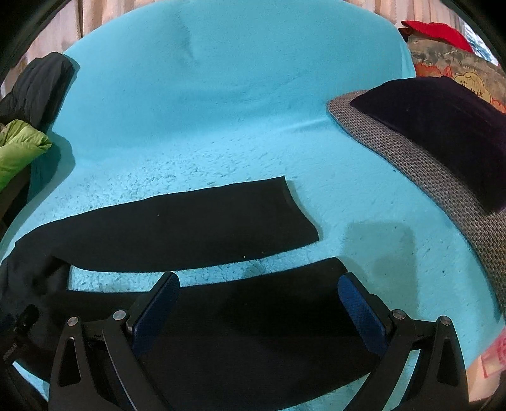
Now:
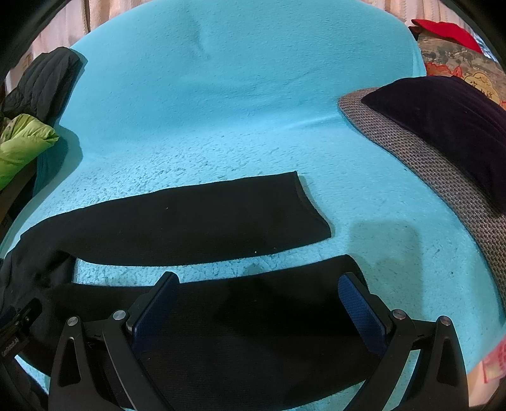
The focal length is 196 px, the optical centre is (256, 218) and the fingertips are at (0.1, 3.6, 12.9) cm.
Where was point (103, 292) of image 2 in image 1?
[99, 298]
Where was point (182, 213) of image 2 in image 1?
[172, 220]
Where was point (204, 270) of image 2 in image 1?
[194, 275]
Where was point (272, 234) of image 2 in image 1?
[261, 238]
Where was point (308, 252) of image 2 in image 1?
[297, 255]
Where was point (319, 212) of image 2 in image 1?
[306, 216]
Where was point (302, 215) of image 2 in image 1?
[289, 219]
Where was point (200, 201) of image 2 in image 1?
[189, 208]
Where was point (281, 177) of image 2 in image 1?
[270, 182]
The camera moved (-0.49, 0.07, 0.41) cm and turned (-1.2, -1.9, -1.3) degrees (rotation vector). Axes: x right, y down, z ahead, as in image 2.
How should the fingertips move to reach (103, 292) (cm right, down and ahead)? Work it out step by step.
In image 1: (99, 298)
Lens distortion: too large to triangulate
Depth by eye ≈ 13.8 cm
Right of the camera ≈ -15.0 cm
Down from the camera ≈ 7.4 cm
From the fingertips = (right, down, depth) - fingertips = (-15.0, 7.4, 13.8) - (0.1, 3.6, 12.9) = (-15.1, 3.8, 0.9) cm
Between the fingers? no
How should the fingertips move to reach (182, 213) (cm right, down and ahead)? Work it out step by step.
In image 1: (172, 220)
Lens distortion: small
With the camera's turn undone = (172, 220) rotated by (1.2, 1.9, 1.3) degrees = (180, 214)
Shift in x = 180 - 182 = -2 px, too small to triangulate
Depth by eye ≈ 21.6 cm
Right of the camera ≈ -8.7 cm
Down from the camera ≈ -0.5 cm
From the fingertips = (right, down, depth) - fingertips = (-8.7, -0.5, 21.6) - (0.1, 3.6, 12.9) = (-8.8, -4.1, 8.7) cm
Between the fingers? no
